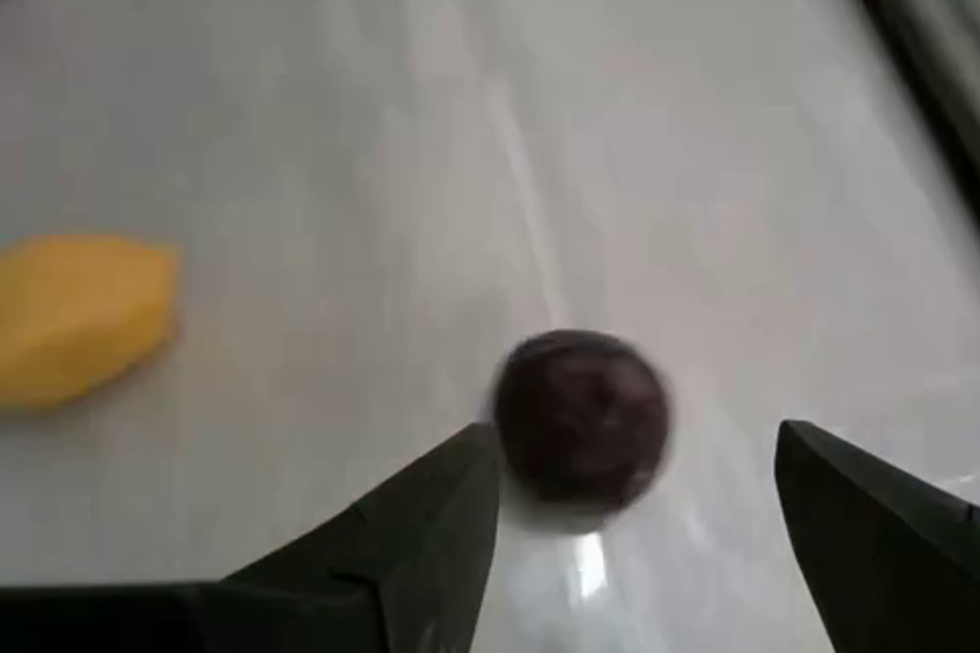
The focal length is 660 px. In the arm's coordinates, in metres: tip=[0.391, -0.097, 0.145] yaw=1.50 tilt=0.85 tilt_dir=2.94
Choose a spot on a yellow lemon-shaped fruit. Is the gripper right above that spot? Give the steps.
Yellow lemon-shaped fruit: pixel (53, 315)
Where the gripper would land: (550, 577)
Offset right in the image ≈ -0.158 m
Offset up in the image ≈ 0.063 m
Image right, in the arm's axes = (cos(yaw), sin(yaw)) = (cos(1.50), sin(1.50)) = (0.071, 0.997)
Image up, in the arm's axes = (-sin(yaw), cos(yaw)) = (-0.997, 0.071)
Move = offset right × image right + offset up × image up = -0.158 × (0.071, 0.997) + 0.063 × (-0.997, 0.071) = (-0.074, -0.153) m
New position = tip + move = (0.391, -0.097) + (-0.074, -0.153) = (0.317, -0.250) m
Length of the move = √((-0.074)² + (-0.153)²) = 0.170 m
Lined up (within 0.02 m)? 0.170 ≥ 0.02, so no
